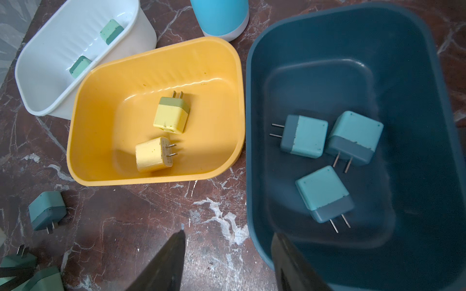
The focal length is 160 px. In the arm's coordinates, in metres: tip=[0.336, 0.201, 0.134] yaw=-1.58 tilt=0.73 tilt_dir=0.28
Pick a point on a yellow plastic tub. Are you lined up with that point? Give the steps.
Yellow plastic tub: pixel (201, 83)
Spot straight below the gripper: (244, 220)
Gap right in the picture ≈ -0.076 m
Gap up in the picture ≈ 0.180 m
Picture right, in the arm's axes = (cos(yaw), sin(yaw)) = (cos(-1.58), sin(-1.58)) = (-0.009, -1.000)
Picture up, in the arm's axes = (-sin(yaw), cos(yaw)) = (1.000, -0.009)
Move = gap right × picture right + gap up × picture up = -0.076 × (-0.009, -1.000) + 0.180 × (1.000, -0.009) = (0.181, 0.074) m
Target = tip + move = (0.336, 0.201) + (0.181, 0.074) = (0.517, 0.275) m
Distance to move = √(0.181² + 0.074²) = 0.196 m
Lined up (within 0.02 m)? 0.196 ≥ 0.02, so no
